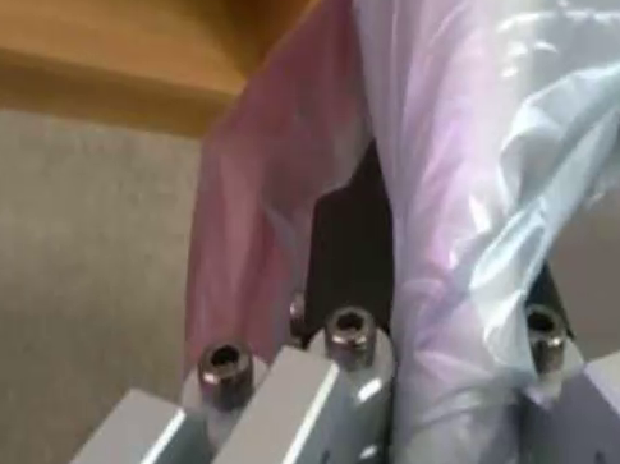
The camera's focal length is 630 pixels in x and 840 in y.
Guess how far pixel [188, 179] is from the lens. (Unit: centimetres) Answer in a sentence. The camera is separated from pixel [188, 179] by 55.8 centimetres.
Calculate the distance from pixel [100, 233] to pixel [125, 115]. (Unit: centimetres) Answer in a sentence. The distance of pixel [100, 233] from pixel [125, 115] is about 8.0 centimetres.
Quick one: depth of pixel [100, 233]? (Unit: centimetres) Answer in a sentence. The distance from the camera to pixel [100, 233] is 50.8 centimetres.
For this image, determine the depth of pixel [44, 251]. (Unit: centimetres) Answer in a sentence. Pixel [44, 251] has a depth from the camera of 48.4 centimetres.
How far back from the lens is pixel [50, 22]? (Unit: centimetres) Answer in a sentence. Pixel [50, 22] lies at roughly 48.1 centimetres from the camera.
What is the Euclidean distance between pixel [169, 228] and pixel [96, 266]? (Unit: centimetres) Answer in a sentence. The segment joining pixel [169, 228] and pixel [96, 266] has a length of 6.5 centimetres.
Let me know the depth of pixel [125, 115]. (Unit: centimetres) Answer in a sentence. From where the picture was taken, pixel [125, 115] is about 53.6 centimetres away.
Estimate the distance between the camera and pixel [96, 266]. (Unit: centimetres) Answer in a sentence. Pixel [96, 266] lies at roughly 49.7 centimetres from the camera.
